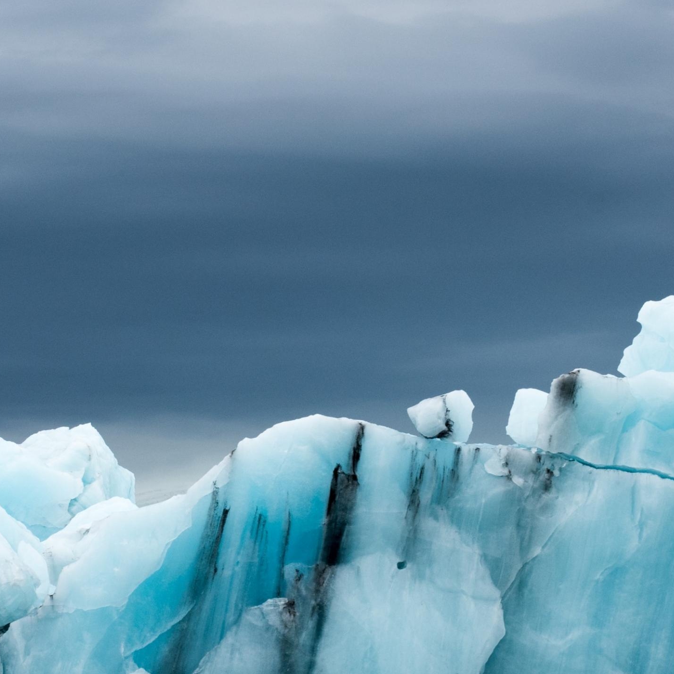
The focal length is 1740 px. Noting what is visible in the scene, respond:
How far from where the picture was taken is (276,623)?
110ft

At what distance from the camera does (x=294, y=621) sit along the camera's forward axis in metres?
33.5

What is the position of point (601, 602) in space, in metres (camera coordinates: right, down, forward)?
(5.12, 5.14, 33.64)

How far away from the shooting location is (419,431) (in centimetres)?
3496

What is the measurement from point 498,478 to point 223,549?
556 cm

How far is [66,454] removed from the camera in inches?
1843

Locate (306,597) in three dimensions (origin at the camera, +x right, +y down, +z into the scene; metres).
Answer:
(-0.58, 5.05, 33.43)

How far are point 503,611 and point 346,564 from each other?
3204 mm

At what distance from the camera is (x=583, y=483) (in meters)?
33.7

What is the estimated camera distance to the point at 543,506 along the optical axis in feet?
111

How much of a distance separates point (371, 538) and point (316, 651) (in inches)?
95.4

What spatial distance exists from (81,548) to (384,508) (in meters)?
7.92

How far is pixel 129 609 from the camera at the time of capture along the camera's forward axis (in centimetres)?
3448

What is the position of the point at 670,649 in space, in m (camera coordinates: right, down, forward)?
(6.52, 6.11, 33.99)

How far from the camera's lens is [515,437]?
38.1 metres

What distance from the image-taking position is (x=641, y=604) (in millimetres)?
33667

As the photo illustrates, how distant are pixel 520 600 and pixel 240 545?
556 cm

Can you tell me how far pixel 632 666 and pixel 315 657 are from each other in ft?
20.5
